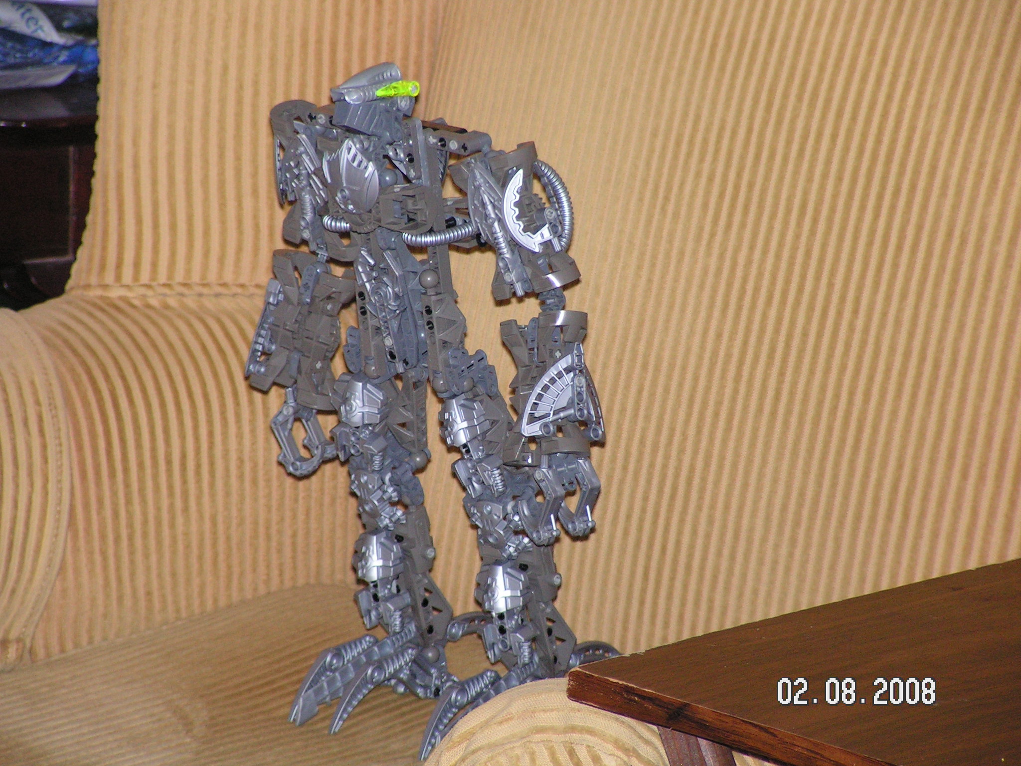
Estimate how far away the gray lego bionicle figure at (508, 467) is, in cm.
323.0
